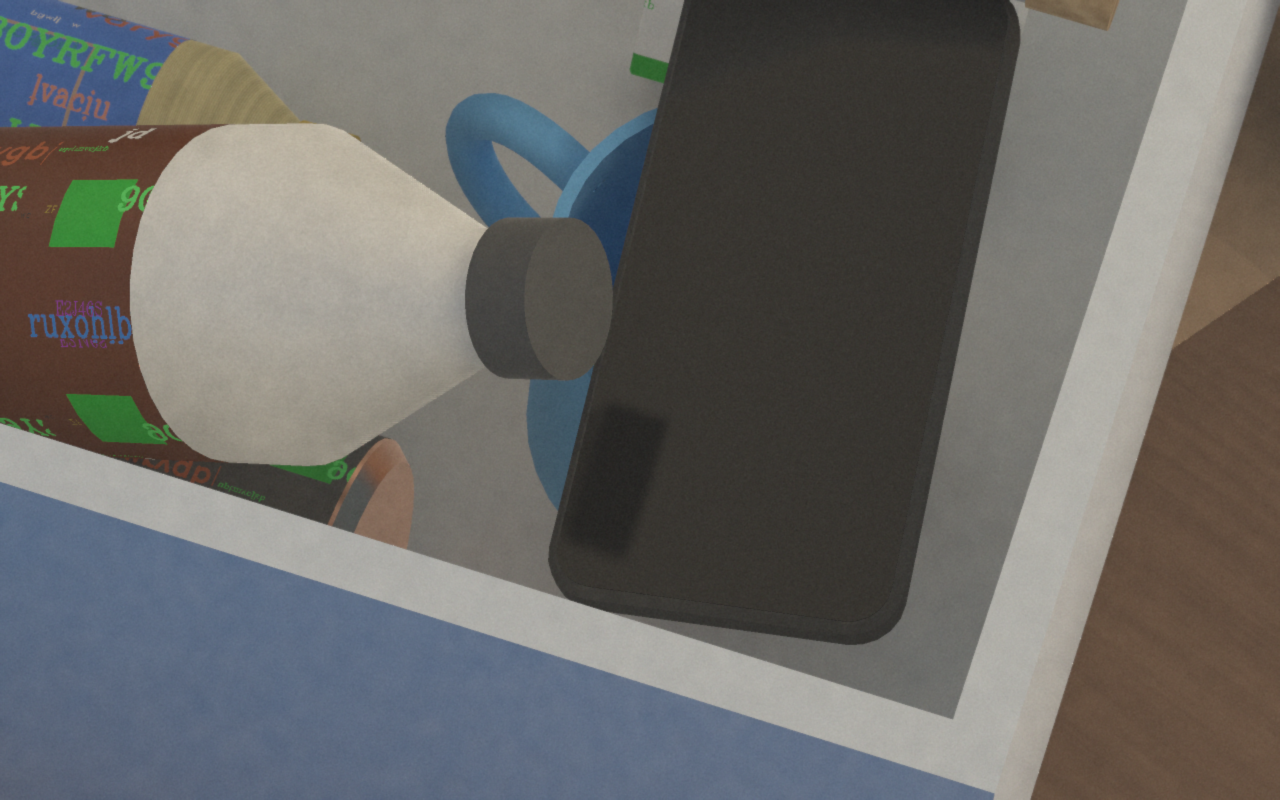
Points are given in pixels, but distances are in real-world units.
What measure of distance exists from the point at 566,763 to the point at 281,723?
0.06 metres

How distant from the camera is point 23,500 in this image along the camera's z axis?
650 mm

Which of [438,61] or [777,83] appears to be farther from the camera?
[438,61]

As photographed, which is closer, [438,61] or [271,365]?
[271,365]

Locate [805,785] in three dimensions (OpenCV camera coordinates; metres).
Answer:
(0.028, 0.066, 0.645)

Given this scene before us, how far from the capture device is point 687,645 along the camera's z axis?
631 mm

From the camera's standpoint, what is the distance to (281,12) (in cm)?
94.4

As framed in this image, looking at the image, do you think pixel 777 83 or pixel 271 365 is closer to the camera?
pixel 271 365

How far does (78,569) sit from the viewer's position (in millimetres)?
672

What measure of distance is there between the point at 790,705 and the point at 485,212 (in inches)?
8.55

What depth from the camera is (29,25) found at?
34.77 inches

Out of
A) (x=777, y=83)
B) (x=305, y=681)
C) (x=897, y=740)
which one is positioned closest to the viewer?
(x=897, y=740)

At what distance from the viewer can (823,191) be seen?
0.74 m

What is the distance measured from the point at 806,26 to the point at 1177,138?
0.361ft

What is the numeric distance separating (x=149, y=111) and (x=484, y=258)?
20.7 cm

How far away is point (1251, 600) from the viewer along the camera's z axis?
873mm

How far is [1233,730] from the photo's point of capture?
2.818 ft

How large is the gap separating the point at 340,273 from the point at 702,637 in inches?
7.95

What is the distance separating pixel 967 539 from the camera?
2.878ft

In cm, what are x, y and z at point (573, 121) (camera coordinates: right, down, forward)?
(-1.6, -6.9, 92.9)

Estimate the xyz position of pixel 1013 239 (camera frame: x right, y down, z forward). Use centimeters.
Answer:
(9.0, -3.9, 91.3)

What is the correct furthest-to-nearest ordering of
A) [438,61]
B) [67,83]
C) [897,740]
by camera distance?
1. [438,61]
2. [67,83]
3. [897,740]

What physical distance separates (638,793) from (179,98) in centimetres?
26.4
